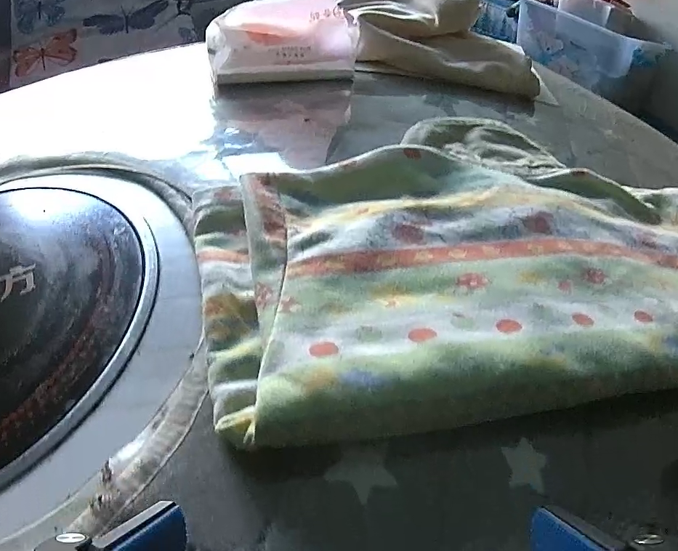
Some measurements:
**Question:** At what distance from the camera does the surface at (176,127) appear?
Options: 36.6 centimetres | 70.2 centimetres
**Answer:** 36.6 centimetres

**Question:** How far would I have to move to get from the surface at (594,162) to the surface at (522,14) in a straight line?
Options: 657.3 centimetres | 140.0 centimetres | 1423.9 centimetres | 303.4 centimetres
**Answer:** 140.0 centimetres

**Question:** Assess if the surface at (648,80) is at a larger distance from the camera than the surface at (424,421).
Options: No | Yes
**Answer:** Yes

**Question:** How far is the surface at (624,523) from where the picture was taken?
Options: 26.5 centimetres | 15.7 centimetres
**Answer:** 15.7 centimetres

**Question:** What's the spatial distance between the surface at (648,80) and the surface at (424,421)?
Options: 163.9 centimetres | 233.0 centimetres
**Answer:** 163.9 centimetres

